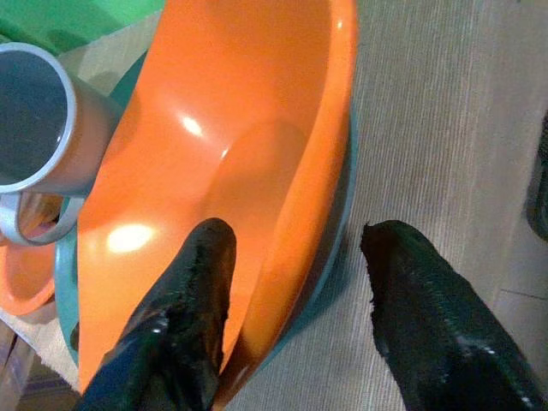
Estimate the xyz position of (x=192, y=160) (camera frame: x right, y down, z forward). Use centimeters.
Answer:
(-5.2, -2.6, 22.0)

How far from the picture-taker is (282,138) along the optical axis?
0.18 meters

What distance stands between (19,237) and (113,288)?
0.07 metres

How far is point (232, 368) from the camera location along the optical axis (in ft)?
0.24

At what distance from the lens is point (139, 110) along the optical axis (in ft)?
0.71

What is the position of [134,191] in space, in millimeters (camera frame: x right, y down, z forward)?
(-90, -7, 224)

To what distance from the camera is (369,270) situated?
3.75 inches

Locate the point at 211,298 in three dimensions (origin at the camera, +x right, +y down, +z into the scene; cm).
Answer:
(-1.3, 2.0, 7.2)

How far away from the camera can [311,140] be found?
0.236ft

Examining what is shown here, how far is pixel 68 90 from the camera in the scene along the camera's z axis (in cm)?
19.8

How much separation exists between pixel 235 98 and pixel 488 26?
132mm

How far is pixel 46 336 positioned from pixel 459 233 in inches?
12.37

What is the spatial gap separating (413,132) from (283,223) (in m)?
0.12

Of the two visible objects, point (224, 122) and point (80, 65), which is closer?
point (224, 122)

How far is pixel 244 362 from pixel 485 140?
0.15 m

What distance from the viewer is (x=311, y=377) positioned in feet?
0.53

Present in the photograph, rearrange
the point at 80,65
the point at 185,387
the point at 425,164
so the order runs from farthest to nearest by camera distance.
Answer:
the point at 80,65 → the point at 425,164 → the point at 185,387

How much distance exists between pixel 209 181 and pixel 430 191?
12.7cm

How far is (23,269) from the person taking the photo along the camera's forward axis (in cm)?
32.7

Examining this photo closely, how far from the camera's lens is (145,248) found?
0.22 meters

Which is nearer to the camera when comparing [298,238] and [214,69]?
[298,238]

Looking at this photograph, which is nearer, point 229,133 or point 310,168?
point 310,168

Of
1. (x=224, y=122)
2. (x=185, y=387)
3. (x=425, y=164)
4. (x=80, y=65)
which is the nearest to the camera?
(x=185, y=387)
